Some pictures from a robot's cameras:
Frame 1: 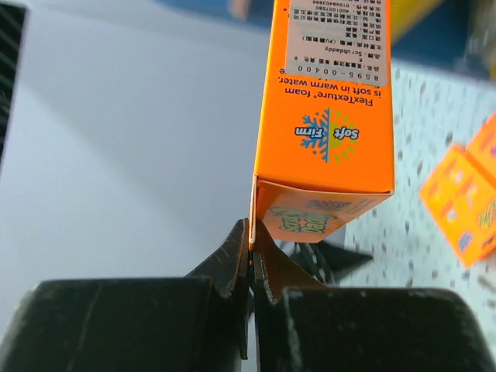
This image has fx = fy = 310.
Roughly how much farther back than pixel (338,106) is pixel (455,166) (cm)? 34.1
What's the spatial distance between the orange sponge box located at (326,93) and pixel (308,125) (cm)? 1.4
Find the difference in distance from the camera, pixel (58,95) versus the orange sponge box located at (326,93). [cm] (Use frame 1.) 66.1
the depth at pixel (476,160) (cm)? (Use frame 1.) 41.8
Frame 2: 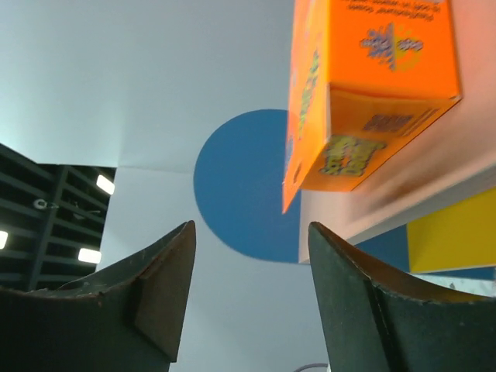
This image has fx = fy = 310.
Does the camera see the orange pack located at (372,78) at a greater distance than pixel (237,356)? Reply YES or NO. NO
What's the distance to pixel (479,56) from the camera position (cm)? 9.2
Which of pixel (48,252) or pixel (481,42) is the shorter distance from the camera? pixel (481,42)
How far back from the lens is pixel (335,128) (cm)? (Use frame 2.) 11.8
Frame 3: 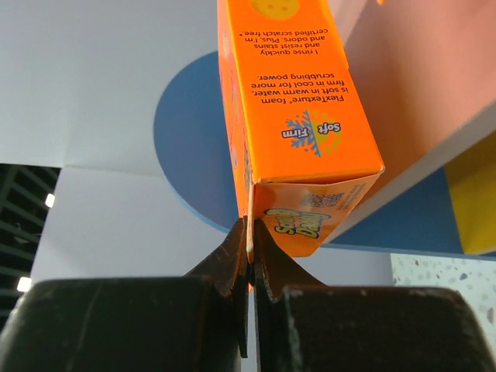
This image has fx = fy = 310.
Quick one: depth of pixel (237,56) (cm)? 11.6
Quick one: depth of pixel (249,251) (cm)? 10.5
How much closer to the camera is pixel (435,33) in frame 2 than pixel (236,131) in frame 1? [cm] 74.8
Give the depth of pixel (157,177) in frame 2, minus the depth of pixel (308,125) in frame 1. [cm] 85.8
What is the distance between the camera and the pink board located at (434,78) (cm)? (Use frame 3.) 10.8
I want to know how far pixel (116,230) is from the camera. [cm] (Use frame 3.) 77.2
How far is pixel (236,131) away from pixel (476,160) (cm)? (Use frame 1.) 57.6
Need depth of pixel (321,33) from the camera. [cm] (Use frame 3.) 12.1
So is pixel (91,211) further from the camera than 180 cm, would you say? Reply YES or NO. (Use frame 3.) NO
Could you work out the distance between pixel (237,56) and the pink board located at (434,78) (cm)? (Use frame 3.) 7.2
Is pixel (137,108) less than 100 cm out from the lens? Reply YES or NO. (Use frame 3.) YES
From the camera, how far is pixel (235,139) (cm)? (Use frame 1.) 85.2
